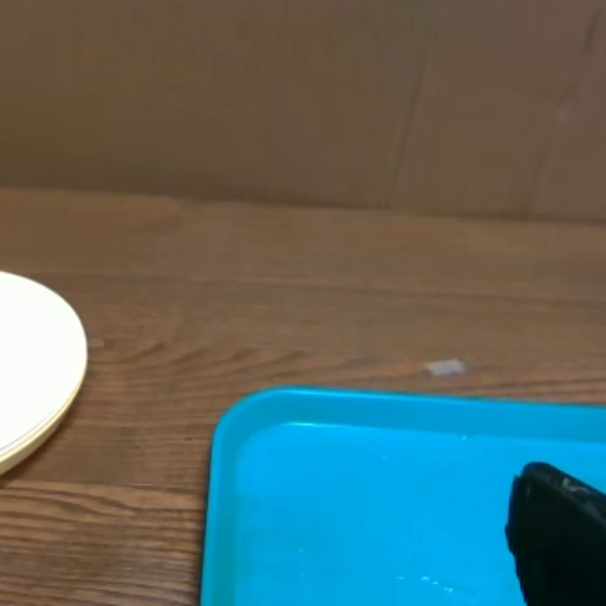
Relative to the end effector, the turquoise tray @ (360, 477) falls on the right.
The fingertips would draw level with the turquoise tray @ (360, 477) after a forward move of 16.0 cm.
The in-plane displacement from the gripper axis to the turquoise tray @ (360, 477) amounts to 7.1 cm right and 15.6 cm down.
